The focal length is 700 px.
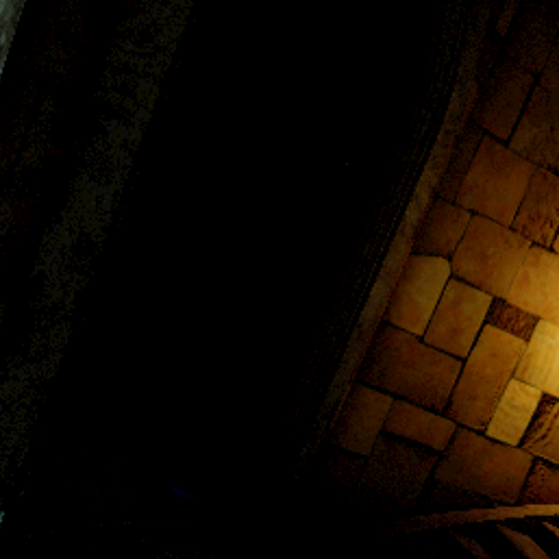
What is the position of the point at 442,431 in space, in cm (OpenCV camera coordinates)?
(164, 158, 684)

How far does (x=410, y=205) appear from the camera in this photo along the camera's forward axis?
600 centimetres

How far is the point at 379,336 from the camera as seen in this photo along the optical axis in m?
6.46

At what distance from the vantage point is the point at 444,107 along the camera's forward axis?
233 inches

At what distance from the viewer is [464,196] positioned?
260 inches

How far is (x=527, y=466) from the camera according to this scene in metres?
6.96

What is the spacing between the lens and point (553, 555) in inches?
236

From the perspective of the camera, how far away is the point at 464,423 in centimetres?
688

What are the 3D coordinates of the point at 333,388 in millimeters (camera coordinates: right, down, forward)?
(473, 993, 5993)

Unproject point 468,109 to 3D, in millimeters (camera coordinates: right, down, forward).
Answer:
(1652, -1397, 6446)

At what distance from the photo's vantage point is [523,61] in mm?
6643

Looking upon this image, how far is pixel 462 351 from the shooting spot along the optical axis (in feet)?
22.3
